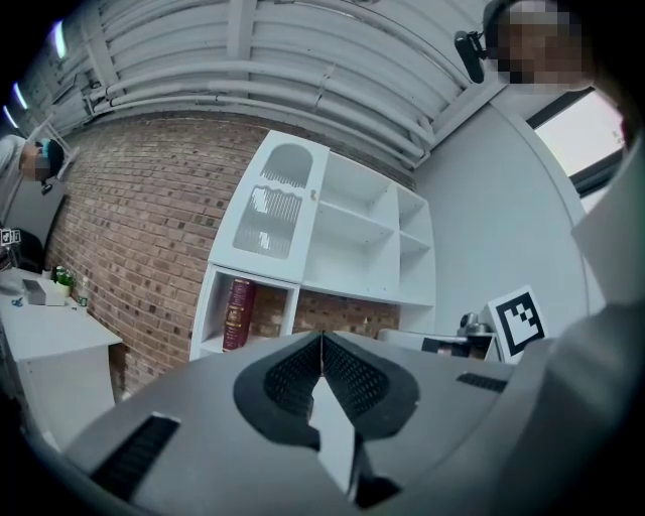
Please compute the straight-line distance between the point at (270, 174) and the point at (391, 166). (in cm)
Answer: 132.2 centimeters
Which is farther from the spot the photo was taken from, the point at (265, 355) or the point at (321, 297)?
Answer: The point at (321, 297)
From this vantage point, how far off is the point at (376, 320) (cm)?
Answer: 88.4 centimeters
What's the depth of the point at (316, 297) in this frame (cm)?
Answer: 79.6 centimeters
